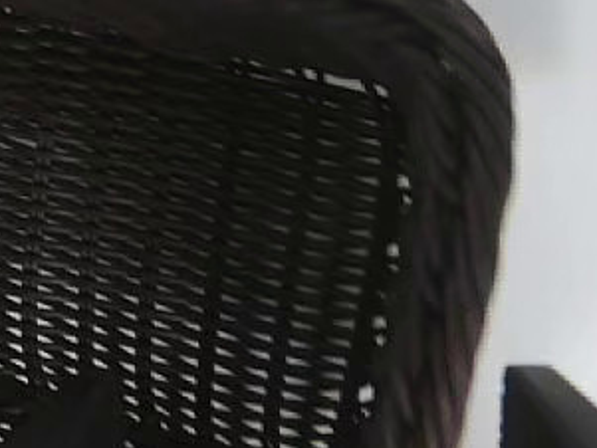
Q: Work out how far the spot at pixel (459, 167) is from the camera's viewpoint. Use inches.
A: 8.2
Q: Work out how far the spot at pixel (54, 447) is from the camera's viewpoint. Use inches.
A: 3.9
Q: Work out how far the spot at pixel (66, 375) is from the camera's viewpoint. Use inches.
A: 13.8
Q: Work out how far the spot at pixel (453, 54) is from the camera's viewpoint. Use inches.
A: 8.1
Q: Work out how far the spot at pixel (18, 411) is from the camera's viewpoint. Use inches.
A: 13.5
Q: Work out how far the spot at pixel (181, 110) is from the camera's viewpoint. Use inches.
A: 13.3
